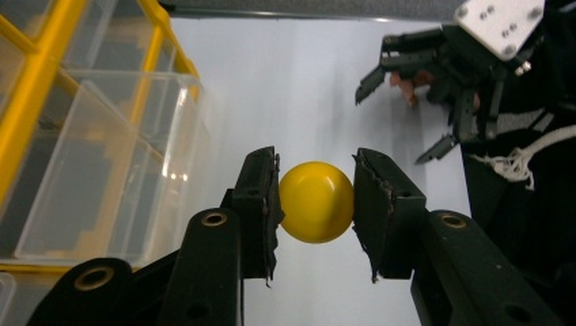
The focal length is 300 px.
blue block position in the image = no blue block in view
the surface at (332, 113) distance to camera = 397 millimetres
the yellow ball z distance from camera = 89 millimetres
